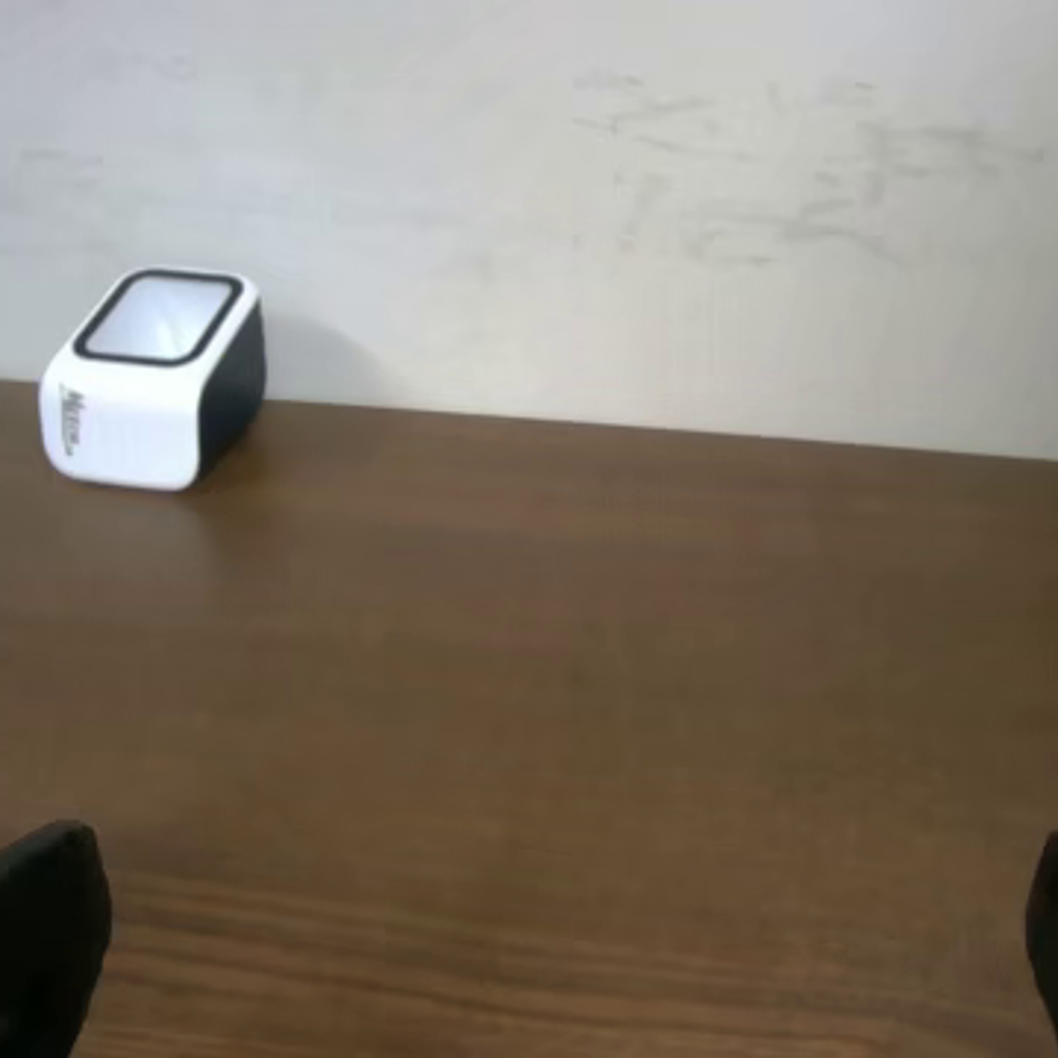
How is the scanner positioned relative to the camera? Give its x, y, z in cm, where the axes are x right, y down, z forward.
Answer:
-21.5, -7.8, 49.9
